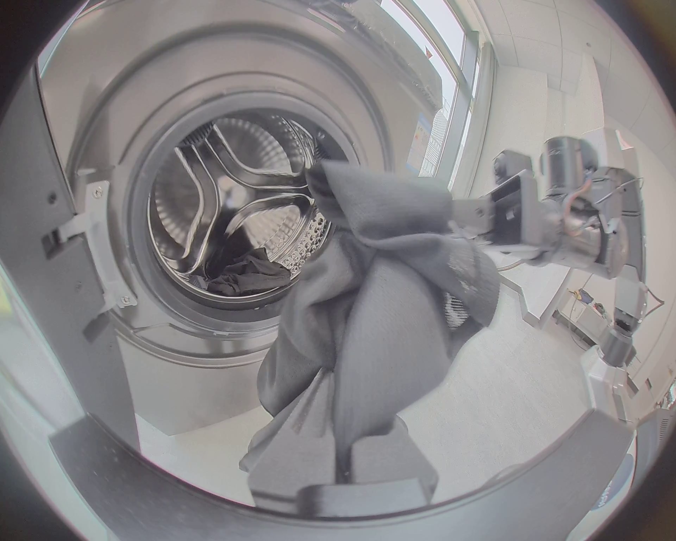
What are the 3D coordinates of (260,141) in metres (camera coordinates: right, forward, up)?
(-0.191, 0.377, 0.323)

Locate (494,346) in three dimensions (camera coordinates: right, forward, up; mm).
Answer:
(893, 798, -432)

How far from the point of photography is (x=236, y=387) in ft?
0.989

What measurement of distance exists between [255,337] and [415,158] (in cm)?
43.8

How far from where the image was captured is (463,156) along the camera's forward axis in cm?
149.8

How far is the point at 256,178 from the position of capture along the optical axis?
15.89 inches

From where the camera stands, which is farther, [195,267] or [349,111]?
[195,267]

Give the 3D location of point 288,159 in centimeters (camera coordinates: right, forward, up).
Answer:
(-13.5, 45.2, 31.1)

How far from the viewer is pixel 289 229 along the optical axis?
1.868ft

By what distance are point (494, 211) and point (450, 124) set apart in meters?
2.118

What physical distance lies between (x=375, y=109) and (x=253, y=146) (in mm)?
320

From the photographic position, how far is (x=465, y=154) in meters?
1.492

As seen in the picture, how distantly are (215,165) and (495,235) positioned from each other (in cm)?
49.2

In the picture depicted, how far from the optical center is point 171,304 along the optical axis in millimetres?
168

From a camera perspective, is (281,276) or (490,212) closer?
(490,212)

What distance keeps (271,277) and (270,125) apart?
38.5cm

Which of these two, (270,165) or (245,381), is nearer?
(245,381)

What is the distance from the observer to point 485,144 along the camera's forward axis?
142.2 cm

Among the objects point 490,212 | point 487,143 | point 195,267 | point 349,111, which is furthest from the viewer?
point 487,143

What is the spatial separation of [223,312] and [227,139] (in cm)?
37.9

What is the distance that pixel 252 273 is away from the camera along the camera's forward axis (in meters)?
0.327

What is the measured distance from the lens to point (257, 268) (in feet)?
1.086

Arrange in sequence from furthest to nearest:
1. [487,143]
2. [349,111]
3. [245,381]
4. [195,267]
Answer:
[487,143]
[195,267]
[245,381]
[349,111]
